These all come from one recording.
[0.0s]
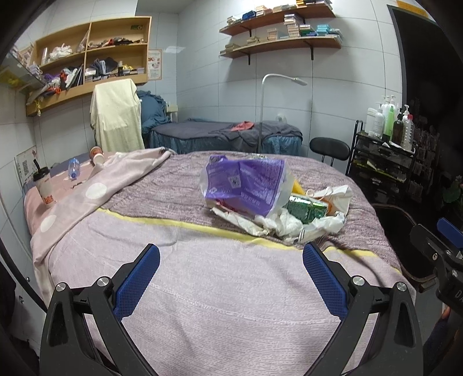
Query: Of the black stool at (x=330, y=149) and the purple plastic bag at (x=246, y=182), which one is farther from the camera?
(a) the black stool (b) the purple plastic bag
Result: (a) the black stool
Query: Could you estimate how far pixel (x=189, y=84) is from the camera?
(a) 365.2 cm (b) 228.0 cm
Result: (b) 228.0 cm
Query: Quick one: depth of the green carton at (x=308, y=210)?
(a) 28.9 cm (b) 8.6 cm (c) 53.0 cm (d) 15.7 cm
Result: (a) 28.9 cm
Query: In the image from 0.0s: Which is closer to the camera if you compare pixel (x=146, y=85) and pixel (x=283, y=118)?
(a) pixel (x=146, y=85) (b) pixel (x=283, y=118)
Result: (b) pixel (x=283, y=118)
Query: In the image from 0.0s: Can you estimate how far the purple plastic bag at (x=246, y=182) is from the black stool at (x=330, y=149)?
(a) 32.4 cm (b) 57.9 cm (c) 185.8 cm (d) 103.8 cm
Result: (d) 103.8 cm
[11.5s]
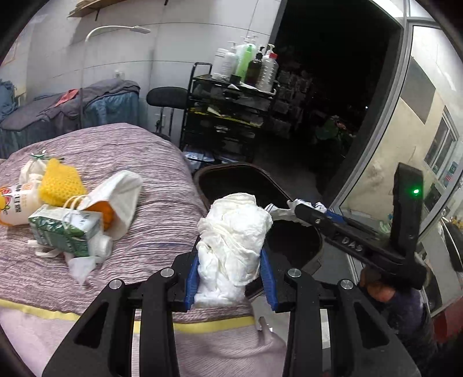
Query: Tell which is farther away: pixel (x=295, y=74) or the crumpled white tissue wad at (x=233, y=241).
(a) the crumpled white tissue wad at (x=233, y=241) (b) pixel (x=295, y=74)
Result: (b) pixel (x=295, y=74)
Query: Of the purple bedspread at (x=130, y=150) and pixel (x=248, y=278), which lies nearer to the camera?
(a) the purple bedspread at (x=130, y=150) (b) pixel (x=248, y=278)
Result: (b) pixel (x=248, y=278)
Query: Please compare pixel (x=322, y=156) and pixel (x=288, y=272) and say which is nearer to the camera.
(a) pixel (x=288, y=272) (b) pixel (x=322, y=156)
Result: (a) pixel (x=288, y=272)
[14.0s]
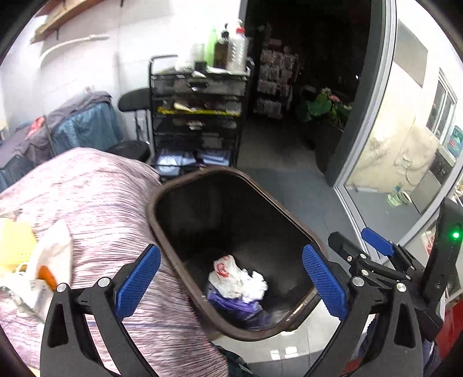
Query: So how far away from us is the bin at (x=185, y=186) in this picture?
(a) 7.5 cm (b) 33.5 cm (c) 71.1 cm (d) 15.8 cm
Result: (b) 33.5 cm
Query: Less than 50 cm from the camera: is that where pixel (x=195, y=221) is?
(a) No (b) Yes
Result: (b) Yes
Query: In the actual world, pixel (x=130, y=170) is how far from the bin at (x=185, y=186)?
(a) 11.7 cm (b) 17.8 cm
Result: (a) 11.7 cm
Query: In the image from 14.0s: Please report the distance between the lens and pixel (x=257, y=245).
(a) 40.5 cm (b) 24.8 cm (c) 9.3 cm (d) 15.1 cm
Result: (a) 40.5 cm
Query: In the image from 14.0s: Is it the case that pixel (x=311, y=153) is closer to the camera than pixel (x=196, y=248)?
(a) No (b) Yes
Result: (a) No
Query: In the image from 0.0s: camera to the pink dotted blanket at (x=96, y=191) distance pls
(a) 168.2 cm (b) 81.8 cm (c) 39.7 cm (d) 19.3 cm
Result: (c) 39.7 cm
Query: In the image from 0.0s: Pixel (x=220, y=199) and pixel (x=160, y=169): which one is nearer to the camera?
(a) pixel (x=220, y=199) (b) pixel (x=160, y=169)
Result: (a) pixel (x=220, y=199)
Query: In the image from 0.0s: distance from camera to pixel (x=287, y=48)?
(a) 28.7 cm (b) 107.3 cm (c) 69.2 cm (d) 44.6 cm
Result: (b) 107.3 cm
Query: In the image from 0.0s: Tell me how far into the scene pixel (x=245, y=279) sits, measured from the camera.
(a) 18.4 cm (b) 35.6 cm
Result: (a) 18.4 cm
